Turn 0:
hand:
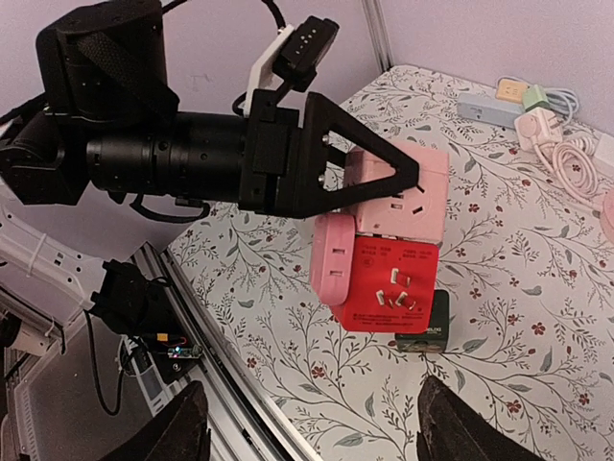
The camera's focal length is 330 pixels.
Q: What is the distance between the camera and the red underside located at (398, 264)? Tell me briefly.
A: Looks like 19.6 cm.
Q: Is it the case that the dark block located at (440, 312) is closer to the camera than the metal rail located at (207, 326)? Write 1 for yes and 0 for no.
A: 1
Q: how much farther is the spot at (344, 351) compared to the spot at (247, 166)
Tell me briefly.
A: Just about 21.9 cm.
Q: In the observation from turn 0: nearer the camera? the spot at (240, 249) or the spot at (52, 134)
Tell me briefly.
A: Looks like the spot at (52, 134).
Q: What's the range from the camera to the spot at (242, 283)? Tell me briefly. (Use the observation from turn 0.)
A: Looks like 48.8 cm.
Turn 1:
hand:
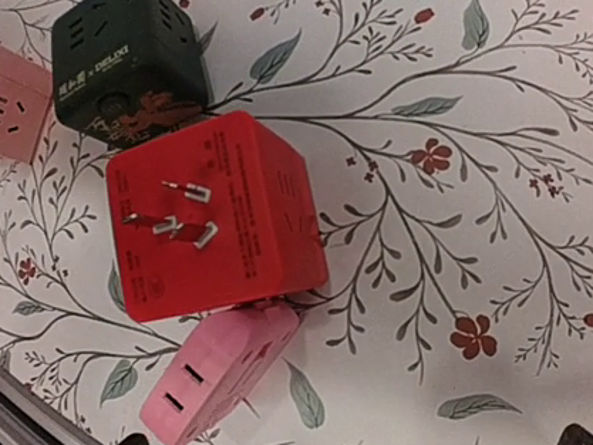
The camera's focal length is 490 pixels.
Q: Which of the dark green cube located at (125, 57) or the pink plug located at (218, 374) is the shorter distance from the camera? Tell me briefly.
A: The pink plug is in front.
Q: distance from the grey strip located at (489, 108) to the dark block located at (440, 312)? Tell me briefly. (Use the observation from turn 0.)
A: Best guess: 39.5 cm.
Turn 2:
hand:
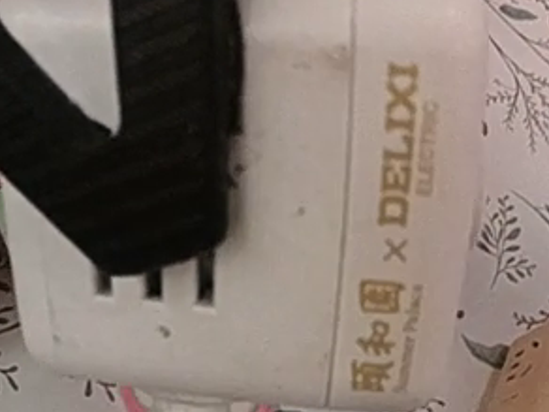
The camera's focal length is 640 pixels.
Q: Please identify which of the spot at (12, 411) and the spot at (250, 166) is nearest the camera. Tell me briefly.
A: The closer one is the spot at (250, 166).
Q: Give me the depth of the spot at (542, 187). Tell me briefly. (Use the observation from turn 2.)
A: Depth: 35.5 cm.
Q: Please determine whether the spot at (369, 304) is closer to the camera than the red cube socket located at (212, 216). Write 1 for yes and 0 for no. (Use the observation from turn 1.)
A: 0
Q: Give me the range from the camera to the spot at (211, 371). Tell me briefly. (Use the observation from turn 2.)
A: It's roughly 7.7 cm from the lens.
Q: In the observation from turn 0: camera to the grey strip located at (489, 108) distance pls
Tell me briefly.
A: I'd say 49.3 cm.
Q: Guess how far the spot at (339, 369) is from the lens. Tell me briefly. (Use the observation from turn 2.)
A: Close to 7.5 cm.
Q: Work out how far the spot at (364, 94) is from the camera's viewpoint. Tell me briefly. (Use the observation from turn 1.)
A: It's 20.3 cm away.
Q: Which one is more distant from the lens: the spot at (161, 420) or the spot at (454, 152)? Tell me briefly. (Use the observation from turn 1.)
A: Probably the spot at (454, 152).
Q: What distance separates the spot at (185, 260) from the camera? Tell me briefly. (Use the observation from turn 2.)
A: 6.8 cm, roughly.
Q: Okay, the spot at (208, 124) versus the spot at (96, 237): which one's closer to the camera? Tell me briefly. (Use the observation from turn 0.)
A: The spot at (208, 124) is closer.
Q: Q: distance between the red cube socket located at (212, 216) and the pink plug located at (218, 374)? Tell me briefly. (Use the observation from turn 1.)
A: Looks like 4.8 cm.
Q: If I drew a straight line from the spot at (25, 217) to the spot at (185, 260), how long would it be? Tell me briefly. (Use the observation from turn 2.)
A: It comes to 2.2 cm.
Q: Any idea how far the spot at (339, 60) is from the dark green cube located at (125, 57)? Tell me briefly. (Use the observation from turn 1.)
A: ~9.3 cm
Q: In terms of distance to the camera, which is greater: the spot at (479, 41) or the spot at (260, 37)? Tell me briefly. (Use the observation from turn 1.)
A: Looks like the spot at (260, 37).
